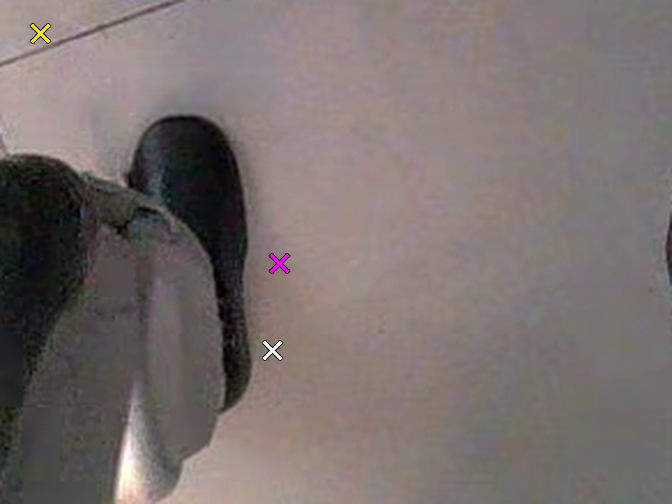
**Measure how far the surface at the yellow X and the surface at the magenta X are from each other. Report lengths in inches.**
8.5

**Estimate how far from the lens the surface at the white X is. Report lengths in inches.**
25.0

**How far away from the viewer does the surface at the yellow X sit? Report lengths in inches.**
22.7

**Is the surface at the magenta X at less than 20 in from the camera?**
No.

